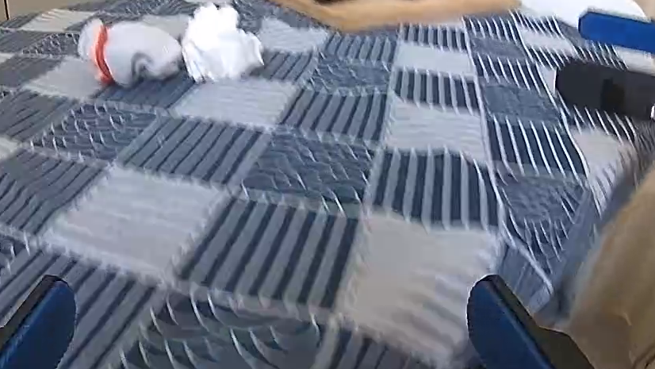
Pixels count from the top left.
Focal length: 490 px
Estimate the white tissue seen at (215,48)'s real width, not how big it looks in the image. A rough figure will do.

Somewhere near 6 centimetres.

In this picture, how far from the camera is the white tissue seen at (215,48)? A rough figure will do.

Estimated at 37 centimetres.

